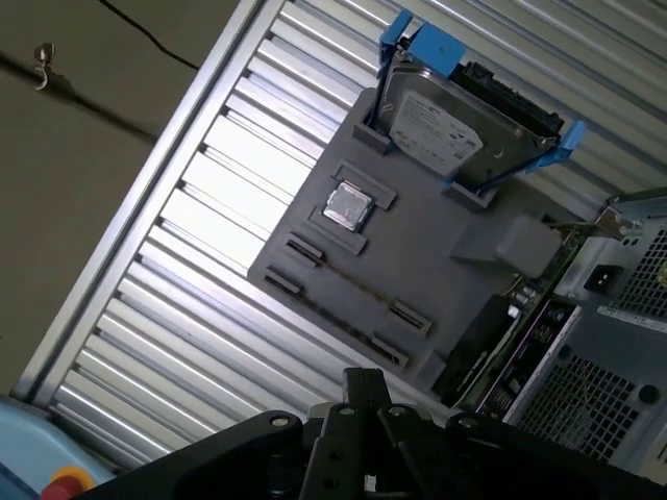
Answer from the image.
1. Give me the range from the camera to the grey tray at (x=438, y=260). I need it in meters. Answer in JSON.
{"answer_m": 0.366}
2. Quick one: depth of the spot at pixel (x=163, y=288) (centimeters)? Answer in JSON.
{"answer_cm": 38.1}
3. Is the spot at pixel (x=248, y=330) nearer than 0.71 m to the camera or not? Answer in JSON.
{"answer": true}
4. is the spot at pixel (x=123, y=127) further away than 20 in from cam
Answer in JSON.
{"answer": true}
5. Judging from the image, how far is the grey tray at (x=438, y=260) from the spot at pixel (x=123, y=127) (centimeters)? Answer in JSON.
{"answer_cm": 109.0}
